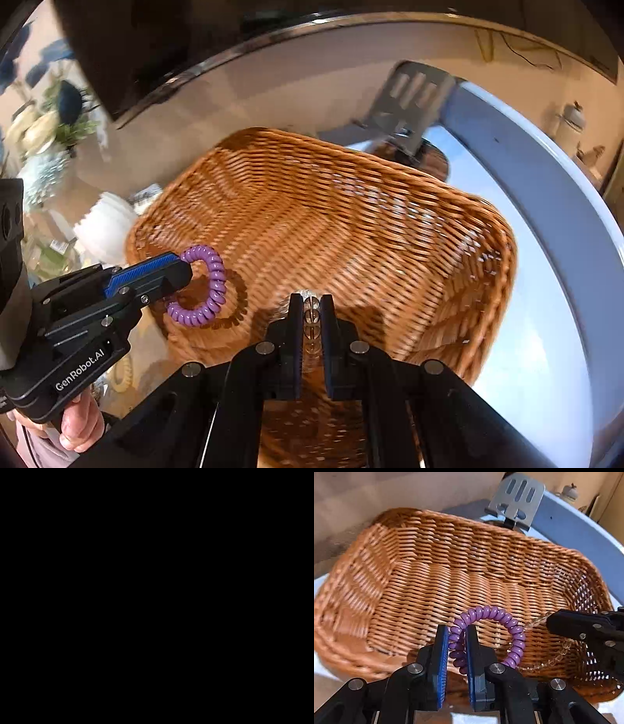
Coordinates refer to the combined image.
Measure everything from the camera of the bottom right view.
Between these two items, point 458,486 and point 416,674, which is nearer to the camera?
point 416,674

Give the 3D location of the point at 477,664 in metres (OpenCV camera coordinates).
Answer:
(0.004, 0.032, 0.089)

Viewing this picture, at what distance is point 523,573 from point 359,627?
7.89 inches

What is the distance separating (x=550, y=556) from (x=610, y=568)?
161mm

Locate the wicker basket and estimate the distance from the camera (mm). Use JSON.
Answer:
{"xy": [406, 566], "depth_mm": 227}

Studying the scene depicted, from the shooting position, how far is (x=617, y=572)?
27.5cm

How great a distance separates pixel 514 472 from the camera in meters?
0.252

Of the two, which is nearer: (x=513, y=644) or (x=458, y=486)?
(x=513, y=644)

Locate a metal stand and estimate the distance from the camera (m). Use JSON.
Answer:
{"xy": [517, 500], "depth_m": 0.255}

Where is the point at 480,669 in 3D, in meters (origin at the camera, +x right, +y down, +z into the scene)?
(0.005, 0.033, 0.086)

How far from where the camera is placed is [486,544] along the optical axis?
227 mm

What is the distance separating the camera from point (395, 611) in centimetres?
18.8

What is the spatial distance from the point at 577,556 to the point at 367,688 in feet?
0.866

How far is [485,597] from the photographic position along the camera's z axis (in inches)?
8.72

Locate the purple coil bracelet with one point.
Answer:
(495, 636)

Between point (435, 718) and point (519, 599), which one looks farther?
point (519, 599)

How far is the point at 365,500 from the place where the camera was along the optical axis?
0.218 meters

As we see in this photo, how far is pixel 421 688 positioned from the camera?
0.076m

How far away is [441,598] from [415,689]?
13.8cm

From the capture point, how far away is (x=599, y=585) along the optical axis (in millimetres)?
206
